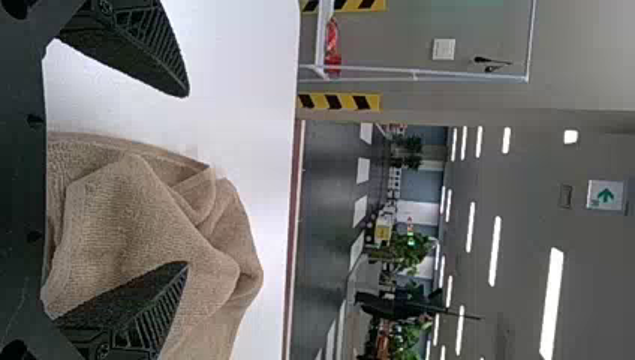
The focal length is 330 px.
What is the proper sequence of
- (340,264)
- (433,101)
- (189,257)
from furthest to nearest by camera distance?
(340,264), (433,101), (189,257)

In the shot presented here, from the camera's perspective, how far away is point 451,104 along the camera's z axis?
1966 mm

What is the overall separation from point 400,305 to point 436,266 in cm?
620.7

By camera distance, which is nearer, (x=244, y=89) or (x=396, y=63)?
(x=244, y=89)

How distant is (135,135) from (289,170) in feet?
1.184

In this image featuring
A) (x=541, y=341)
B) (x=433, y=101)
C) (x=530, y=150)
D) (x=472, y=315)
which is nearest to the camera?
(x=433, y=101)

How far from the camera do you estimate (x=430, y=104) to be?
78.75 inches

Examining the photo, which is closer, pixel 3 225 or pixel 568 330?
pixel 3 225

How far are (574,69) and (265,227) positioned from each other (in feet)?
6.819

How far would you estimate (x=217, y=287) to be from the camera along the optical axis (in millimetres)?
273

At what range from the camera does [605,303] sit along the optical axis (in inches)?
107.04

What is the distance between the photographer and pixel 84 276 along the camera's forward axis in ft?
0.686

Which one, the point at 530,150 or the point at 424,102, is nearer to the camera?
the point at 424,102

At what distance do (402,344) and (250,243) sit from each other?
11.957 metres

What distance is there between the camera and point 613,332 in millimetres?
2609

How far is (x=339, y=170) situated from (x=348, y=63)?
291.4 cm

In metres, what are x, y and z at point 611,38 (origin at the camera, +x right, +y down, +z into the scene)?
(1.586, -0.757, 1.737)

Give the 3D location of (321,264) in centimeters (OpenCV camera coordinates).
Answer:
(4.8, 116.4, 439.6)

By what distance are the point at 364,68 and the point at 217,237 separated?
1.633m

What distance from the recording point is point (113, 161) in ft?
0.761

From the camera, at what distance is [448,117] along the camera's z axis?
2290mm

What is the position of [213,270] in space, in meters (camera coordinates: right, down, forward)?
(-0.085, 0.075, 0.264)

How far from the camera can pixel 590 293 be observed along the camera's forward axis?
2933 mm
